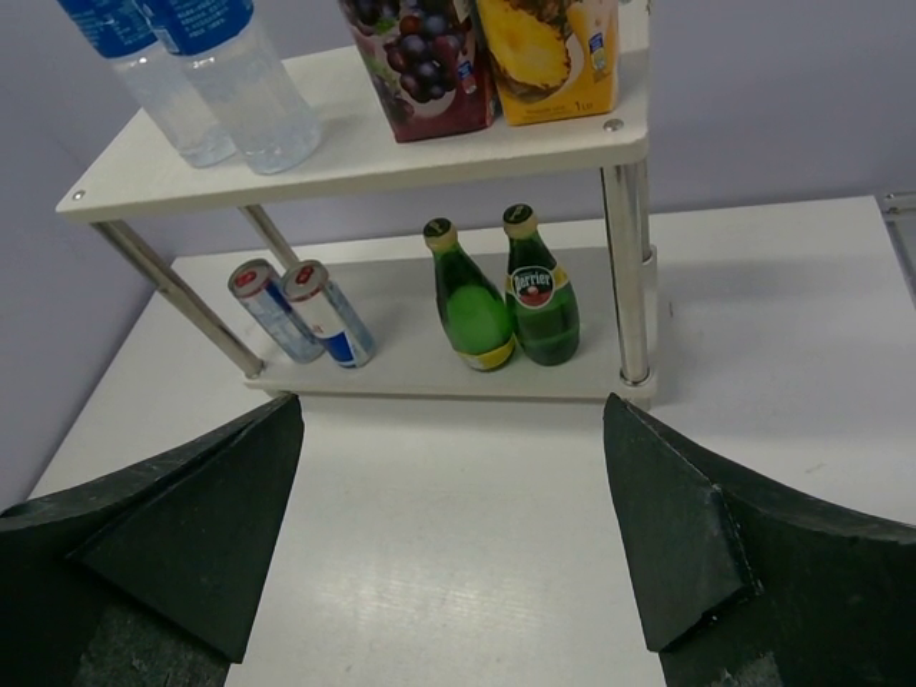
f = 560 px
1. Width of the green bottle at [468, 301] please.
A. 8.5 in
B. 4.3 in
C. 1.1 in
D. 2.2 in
D.
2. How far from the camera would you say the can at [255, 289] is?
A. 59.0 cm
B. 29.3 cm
A.
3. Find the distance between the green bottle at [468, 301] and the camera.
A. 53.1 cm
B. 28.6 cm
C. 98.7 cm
A.
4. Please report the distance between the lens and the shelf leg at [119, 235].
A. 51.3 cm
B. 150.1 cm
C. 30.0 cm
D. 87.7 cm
A.
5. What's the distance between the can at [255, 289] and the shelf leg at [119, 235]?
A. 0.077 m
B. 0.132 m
B.
